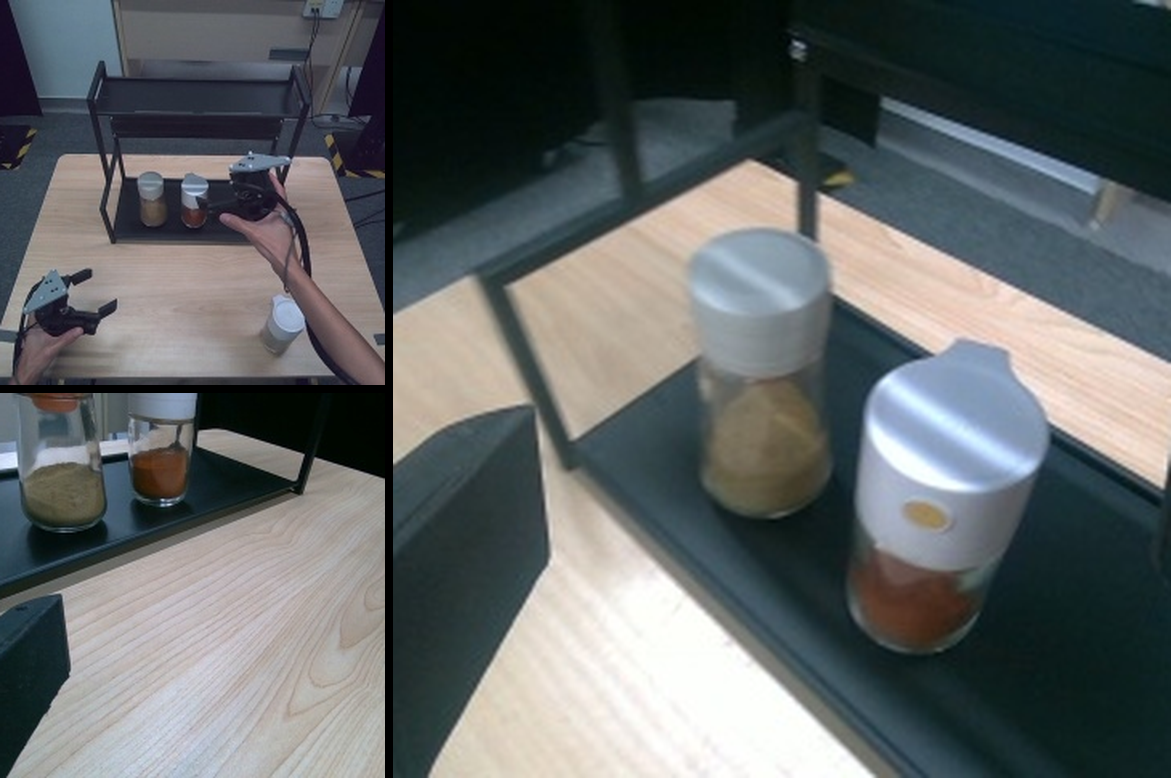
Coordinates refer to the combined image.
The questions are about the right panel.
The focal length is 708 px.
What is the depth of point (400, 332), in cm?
52.4
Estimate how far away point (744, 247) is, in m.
0.308
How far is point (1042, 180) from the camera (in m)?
1.777
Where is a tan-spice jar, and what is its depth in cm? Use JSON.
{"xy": [761, 374], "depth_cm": 30.2}
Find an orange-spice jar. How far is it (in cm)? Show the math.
Location: (945, 494)
Opposite edges: (858, 477), (1018, 517)
Apparent span = √((1018 - 858)² + (517 - 477)²) = 165 px
Real span ≈ 5.9 cm
Depth = focal length × real span / apparent span = 708 × 5.9 / 165 = 25.3 cm
